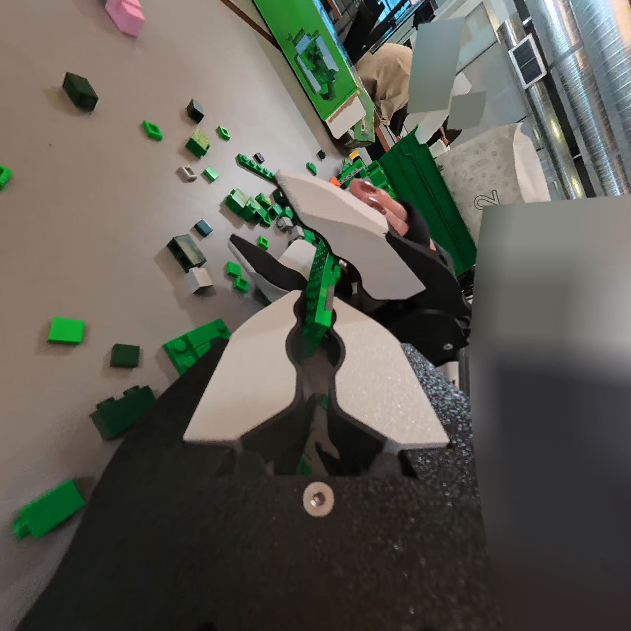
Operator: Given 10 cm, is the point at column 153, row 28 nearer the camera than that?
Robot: no
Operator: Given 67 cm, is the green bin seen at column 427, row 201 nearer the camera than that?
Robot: yes
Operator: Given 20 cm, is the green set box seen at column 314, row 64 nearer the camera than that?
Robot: no
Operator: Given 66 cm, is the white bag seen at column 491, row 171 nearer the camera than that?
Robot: yes
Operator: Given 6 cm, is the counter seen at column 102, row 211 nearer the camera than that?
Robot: no
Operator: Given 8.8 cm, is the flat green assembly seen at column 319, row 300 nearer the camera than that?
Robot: no
